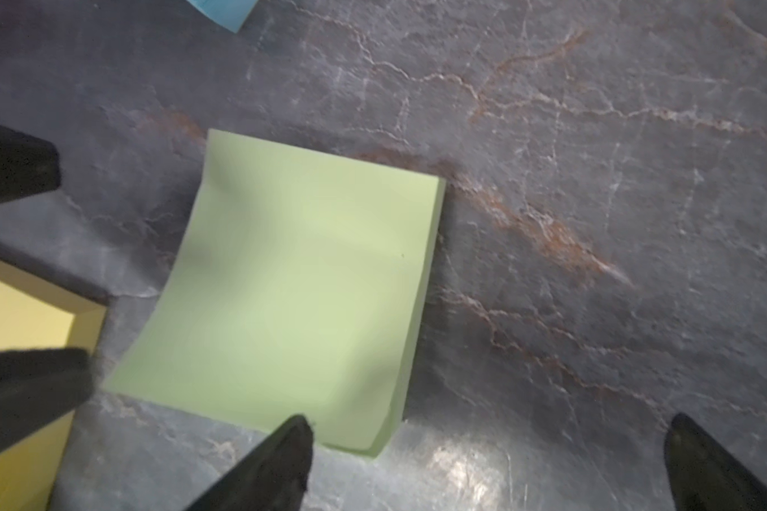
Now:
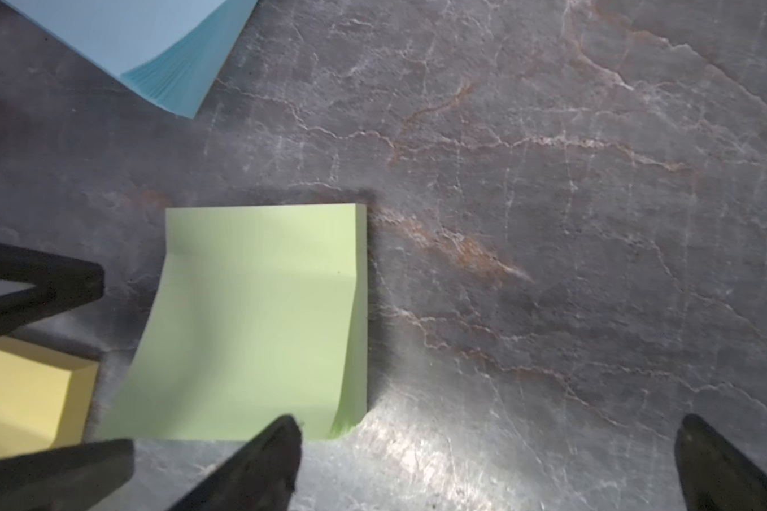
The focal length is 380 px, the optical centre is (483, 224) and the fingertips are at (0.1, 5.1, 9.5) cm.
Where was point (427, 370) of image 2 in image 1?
[491, 372]
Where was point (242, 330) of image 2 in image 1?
[277, 296]
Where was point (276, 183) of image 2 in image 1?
[330, 125]
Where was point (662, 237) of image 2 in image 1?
out of view
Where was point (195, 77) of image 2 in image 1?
out of view
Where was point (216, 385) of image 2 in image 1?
[239, 359]
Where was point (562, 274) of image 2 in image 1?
[671, 282]
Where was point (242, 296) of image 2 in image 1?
[279, 255]
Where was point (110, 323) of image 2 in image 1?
[123, 264]
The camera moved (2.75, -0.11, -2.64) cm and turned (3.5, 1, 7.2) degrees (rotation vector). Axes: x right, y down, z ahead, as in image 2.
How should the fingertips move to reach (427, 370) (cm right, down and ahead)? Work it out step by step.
Same point in image 1: (491, 372)
Lens distortion: small
Without the rotation = (491, 372) rotated by (-3.5, -1, -7.2) degrees = (505, 397)
Parallax in x = 505 - 427 = 78 px
Pixels from centre = 505 - 483 = 22 px
Depth = (focal length * move right - pixels from centre * move ahead) / parallax = (380 * 2.75 - 22 * (-2.64)) / 78 = (1045 - (-58.08)) / 78 = 1103.08 / 78 = 14.1 cm
Right of the camera ≈ -2.1 cm
Down from the camera ≈ 5.0 cm
From the fingertips = (right, down, depth) - fingertips = (-2.1, 5.0, 14.1) - (0.1, 5.1, 9.5) = (-2.2, -0.1, 4.6) cm
Between the fingers? no
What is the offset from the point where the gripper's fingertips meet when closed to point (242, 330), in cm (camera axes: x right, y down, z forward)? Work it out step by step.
Same point in image 1: (277, 296)
Lens distortion: small
Without the rotation = (277, 296) rotated by (-3.5, -1, -7.2) degrees = (277, 348)
Parallax in x = 277 - 242 = 35 px
Pixels from centre = 277 - 483 = -206 px
Depth = (focal length * move right - pixels from centre * move ahead) / parallax = (380 * 2.75 - (-206) * (-2.64)) / 35 = (1045 - 543.84) / 35 = 501.16 / 35 = 14.3 cm
Right of the camera ≈ -9.1 cm
Down from the camera ≈ 3.7 cm
From the fingertips = (right, down, depth) - fingertips = (-9.1, 3.7, 14.3) - (0.1, 5.1, 9.5) = (-9.2, -1.4, 4.8) cm
Between the fingers? no
